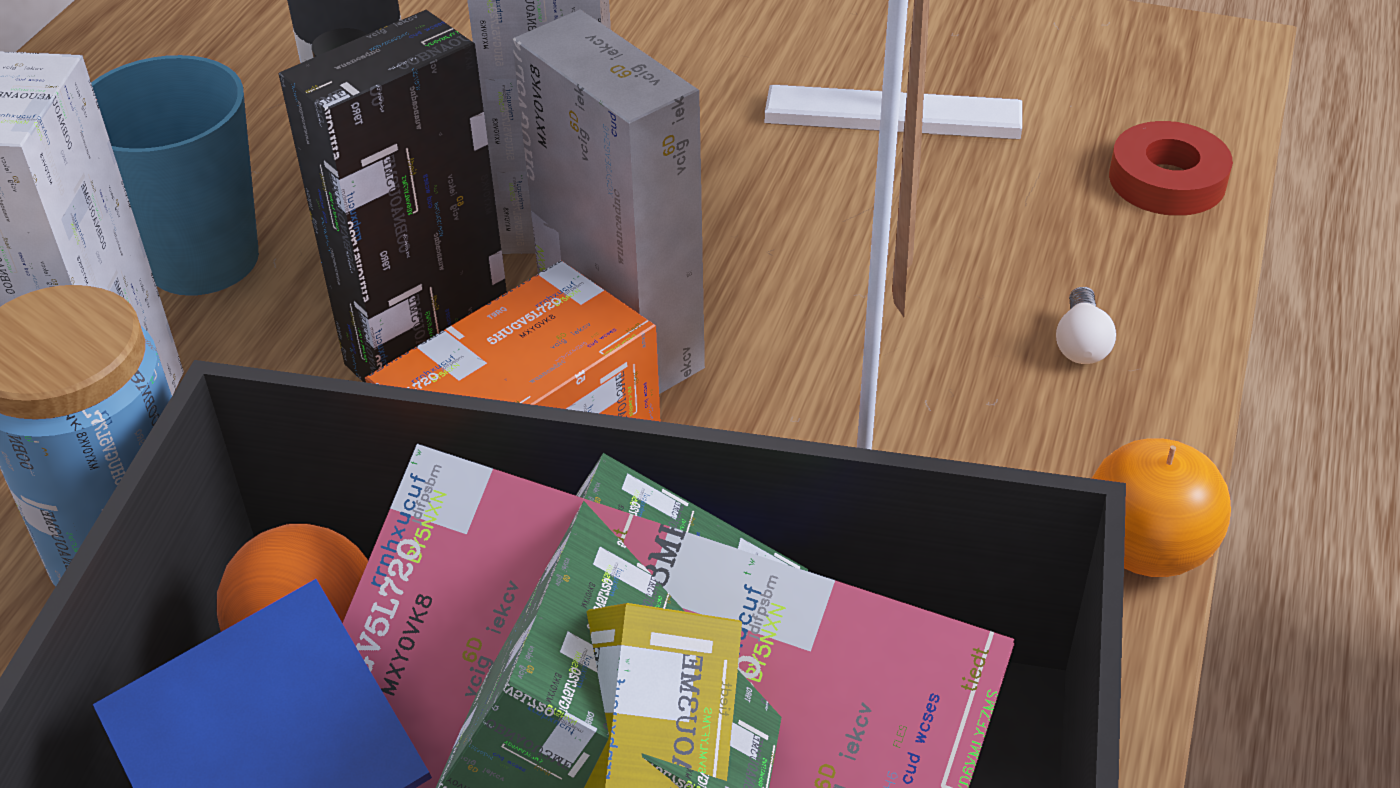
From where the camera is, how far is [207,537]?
0.74 meters

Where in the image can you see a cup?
(187, 177)

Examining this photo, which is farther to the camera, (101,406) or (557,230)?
(557,230)

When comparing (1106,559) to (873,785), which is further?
(1106,559)

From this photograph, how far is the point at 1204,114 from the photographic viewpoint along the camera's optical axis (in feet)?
3.45

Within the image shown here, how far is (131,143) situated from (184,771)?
45.5 centimetres

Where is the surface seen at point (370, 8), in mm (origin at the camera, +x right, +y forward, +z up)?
(-179, 904, 210)

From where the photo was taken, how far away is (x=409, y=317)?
2.798 feet

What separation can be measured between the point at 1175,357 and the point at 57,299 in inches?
22.13

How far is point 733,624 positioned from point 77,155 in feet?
1.30

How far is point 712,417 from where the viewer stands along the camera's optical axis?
0.87m

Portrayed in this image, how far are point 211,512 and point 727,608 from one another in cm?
26.4

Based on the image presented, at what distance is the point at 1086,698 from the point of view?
63.6cm

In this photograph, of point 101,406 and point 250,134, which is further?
point 250,134

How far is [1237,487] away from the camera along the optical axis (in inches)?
65.67

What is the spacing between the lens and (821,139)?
1.04 meters

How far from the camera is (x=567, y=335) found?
0.80m

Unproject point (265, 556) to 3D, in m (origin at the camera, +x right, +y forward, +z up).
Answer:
(-0.176, 0.672, -0.066)
